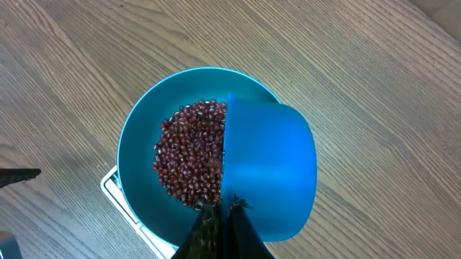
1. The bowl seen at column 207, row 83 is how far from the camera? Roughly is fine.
24 centimeters.
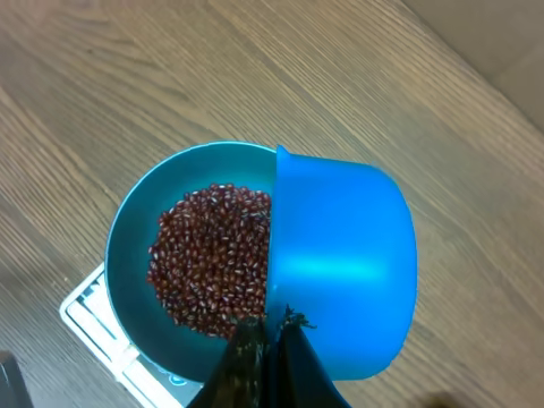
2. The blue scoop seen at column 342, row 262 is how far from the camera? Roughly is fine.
10 centimeters.
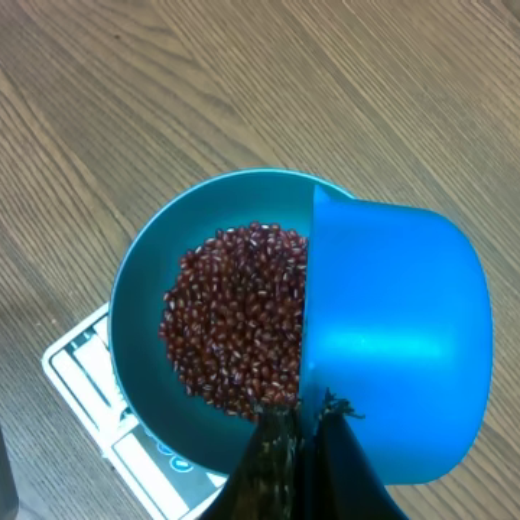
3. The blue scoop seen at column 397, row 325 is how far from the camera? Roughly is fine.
10 centimeters.
